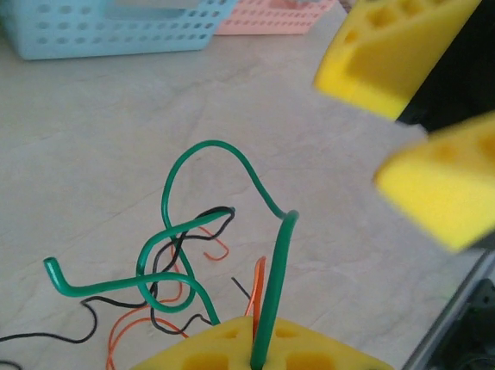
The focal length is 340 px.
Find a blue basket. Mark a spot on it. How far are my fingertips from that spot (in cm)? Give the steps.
Where the fingertips would meet: at (256, 335), depth: about 9.3 cm
Blue basket: at (46, 29), depth: about 25.4 cm
Forward = object depth - fingertip depth = 25.4 - 9.3 = 16.1 cm
Right of the fingertips: about -15.7 cm
Down from the fingertips: about -17.0 cm
Straight-line distance = sqrt(forward^2 + right^2 + down^2) = sqrt(16.1^2 + (-15.7)^2 + (-17.0)^2) = 28.2 cm
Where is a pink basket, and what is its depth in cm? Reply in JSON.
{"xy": [253, 16], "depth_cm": 41.2}
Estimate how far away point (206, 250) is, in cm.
28.7
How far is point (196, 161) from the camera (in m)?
0.32
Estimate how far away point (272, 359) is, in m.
0.07
